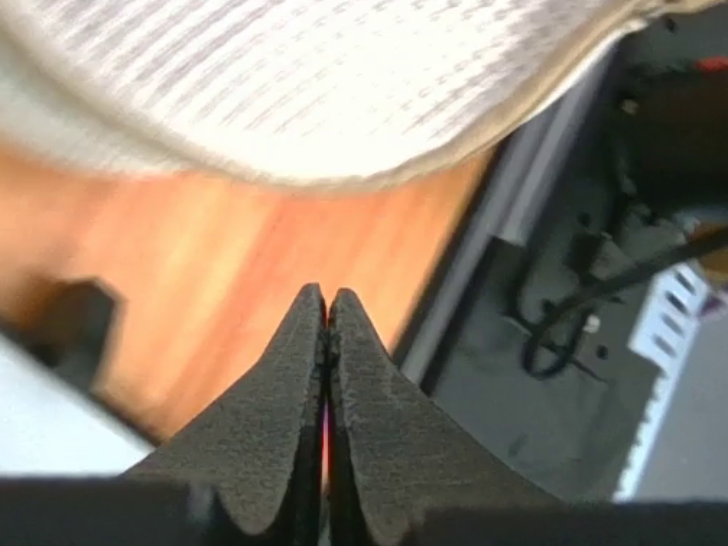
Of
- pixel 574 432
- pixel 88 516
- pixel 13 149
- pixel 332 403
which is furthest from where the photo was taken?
pixel 574 432

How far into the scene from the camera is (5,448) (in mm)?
230

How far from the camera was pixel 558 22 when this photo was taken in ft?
0.645

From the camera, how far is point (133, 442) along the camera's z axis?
26.1 centimetres

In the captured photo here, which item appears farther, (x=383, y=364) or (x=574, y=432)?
(x=574, y=432)

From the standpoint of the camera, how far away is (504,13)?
195mm

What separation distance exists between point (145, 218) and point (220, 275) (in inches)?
1.24

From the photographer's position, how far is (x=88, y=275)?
0.273 meters

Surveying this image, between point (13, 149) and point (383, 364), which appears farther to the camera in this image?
point (13, 149)

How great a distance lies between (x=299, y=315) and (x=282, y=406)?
3.6cm

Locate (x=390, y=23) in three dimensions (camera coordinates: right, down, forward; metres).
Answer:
(0.005, -0.051, 0.189)

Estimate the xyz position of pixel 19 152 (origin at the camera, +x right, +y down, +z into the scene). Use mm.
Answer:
(-97, -34, 258)

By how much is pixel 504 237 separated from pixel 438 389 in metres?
0.066

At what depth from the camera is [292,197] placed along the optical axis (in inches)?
12.33

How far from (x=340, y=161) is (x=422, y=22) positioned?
0.034 m

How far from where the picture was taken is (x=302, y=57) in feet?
0.603

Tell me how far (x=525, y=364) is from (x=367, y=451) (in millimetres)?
301

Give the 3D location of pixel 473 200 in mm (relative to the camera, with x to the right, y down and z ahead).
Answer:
(42, -29, 368)

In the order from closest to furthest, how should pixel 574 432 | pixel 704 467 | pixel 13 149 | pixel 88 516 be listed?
pixel 88 516 → pixel 13 149 → pixel 574 432 → pixel 704 467

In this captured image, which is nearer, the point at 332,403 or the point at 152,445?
the point at 332,403

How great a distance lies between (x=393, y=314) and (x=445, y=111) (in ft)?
0.506

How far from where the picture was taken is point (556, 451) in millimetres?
396

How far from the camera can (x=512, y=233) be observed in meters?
0.375
